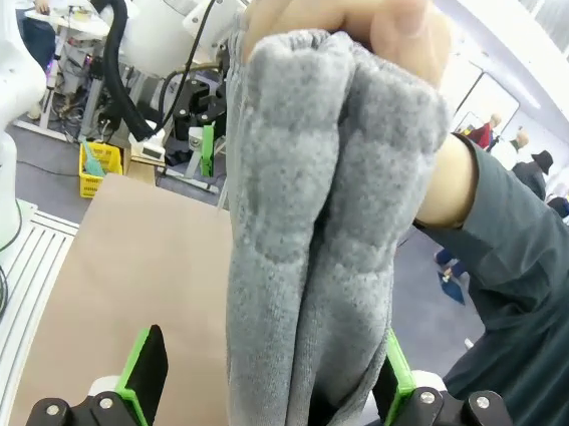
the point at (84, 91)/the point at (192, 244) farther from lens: the point at (84, 91)
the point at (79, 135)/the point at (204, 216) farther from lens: the point at (79, 135)
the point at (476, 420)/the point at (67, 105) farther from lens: the point at (67, 105)
